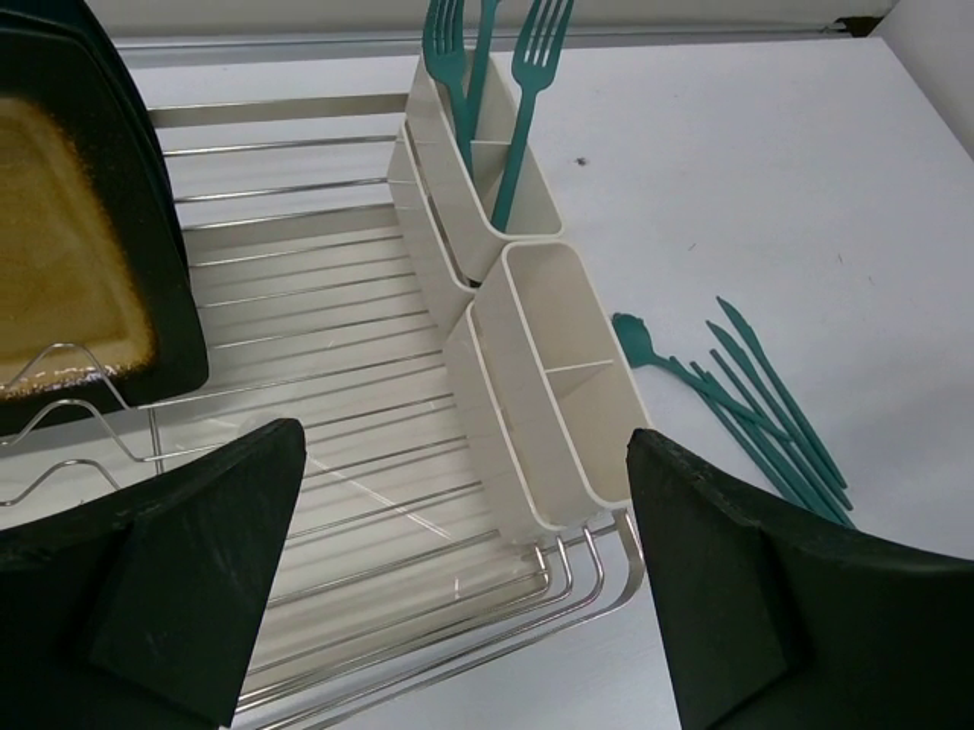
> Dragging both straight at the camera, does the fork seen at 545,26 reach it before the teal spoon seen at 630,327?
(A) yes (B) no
(A)
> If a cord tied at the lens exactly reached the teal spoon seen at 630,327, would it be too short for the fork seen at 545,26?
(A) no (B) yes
(A)
